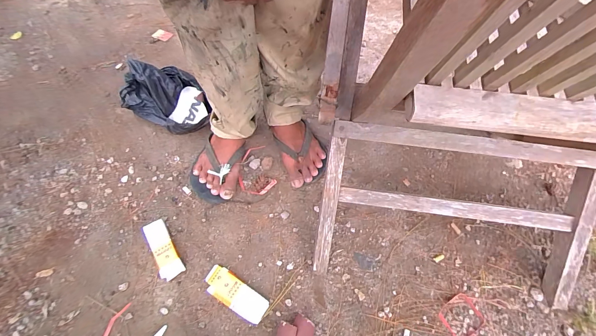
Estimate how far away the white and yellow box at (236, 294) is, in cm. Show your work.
Opposite edges: (208, 273), (263, 316)
Actual size ≈ 13.5 cm
Size in the image = sqrt((263 - 208)^2 + (316 - 273)^2) = 70 px
Focal length ≈ 300 px
Depth = focal length * actual size / size in the image = 300 * 13.5 / 70 = 57.9 cm
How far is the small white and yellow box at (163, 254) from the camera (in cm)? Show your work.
Opposite edges: (150, 223), (175, 277)
Actual size ≈ 12.3 cm
Size in the image = sqrt((175 - 150)^2 + (277 - 223)^2) = 60 px
Depth = focal length * actual size / size in the image = 300 * 12.3 / 60 = 61.5 cm
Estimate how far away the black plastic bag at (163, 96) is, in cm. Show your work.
Opposite edges: (119, 91), (210, 112)
Actual size ≈ 24.2 cm
Size in the image = sqrt((210 - 119)^2 + (112 - 91)^2) = 93 px
Depth = focal length * actual size / size in the image = 300 * 24.2 / 93 = 78.1 cm
